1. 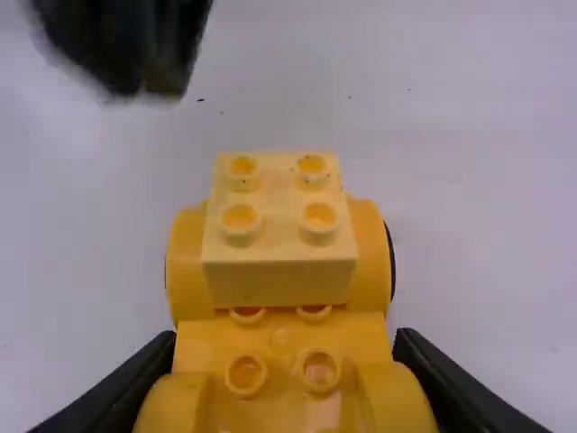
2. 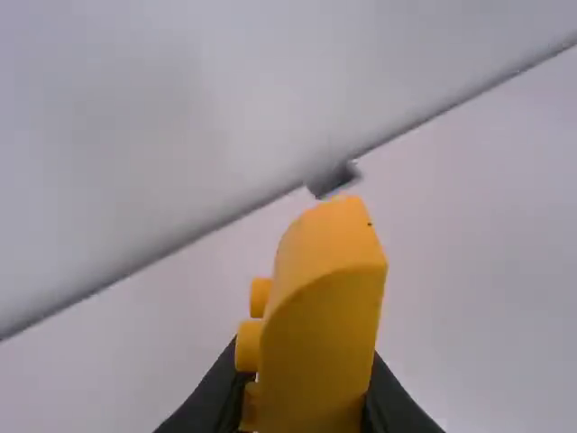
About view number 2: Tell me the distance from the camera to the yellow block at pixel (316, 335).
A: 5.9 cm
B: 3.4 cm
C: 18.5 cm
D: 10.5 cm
A: 5.9 cm
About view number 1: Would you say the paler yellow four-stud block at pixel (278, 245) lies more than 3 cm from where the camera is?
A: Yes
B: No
A: Yes
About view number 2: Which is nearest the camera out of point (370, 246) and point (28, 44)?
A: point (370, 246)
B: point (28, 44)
A: point (370, 246)
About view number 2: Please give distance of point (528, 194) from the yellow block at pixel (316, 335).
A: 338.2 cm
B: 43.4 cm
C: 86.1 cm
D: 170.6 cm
B: 43.4 cm
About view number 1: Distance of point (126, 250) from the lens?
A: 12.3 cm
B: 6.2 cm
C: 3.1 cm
A: 12.3 cm
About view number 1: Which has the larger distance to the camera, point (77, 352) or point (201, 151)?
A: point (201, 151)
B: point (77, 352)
A: point (201, 151)
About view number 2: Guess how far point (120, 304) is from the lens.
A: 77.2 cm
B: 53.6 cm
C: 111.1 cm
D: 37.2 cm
D: 37.2 cm
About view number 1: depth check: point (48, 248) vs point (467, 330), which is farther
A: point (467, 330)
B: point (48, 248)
B: point (48, 248)
